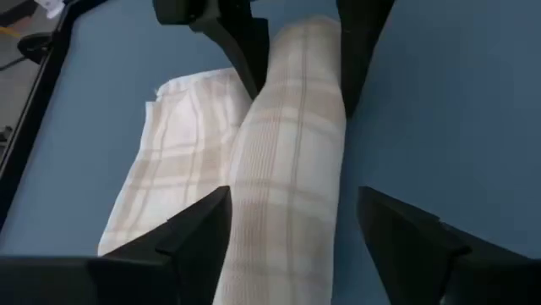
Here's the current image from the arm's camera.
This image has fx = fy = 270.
pixel (390, 116) distance to camera (centimeters) = 20.2
depth reading for pixel (295, 38) (centimeters) = 19.2
pixel (64, 89) to pixel (522, 38) depth separation (centimeters) = 25.2
camera range to pixel (36, 108) (centimeters) = 42.3
depth separation pixel (461, 163) to pixel (396, 119) (centimeters) = 2.9
